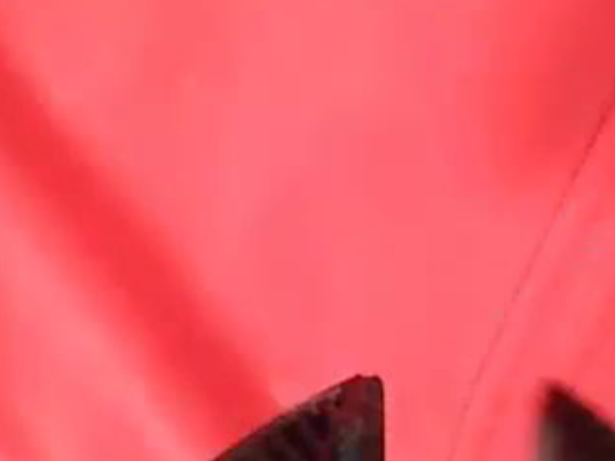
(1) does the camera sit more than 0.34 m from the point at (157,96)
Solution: nope
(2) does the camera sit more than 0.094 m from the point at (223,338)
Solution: yep
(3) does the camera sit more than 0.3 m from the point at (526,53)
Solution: nope
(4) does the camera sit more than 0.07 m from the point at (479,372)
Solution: yep
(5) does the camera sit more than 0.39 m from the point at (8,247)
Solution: nope
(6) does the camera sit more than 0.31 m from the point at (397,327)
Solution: nope
